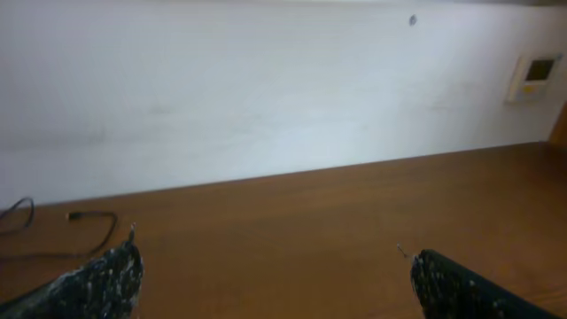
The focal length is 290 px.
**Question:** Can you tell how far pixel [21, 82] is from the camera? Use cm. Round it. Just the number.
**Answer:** 47

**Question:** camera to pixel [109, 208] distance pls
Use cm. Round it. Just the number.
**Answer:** 55

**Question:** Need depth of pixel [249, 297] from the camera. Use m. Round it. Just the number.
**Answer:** 0.38

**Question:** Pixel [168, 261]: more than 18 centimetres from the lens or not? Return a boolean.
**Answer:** true

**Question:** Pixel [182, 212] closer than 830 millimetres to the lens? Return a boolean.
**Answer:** true

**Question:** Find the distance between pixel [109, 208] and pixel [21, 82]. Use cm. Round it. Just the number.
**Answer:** 25

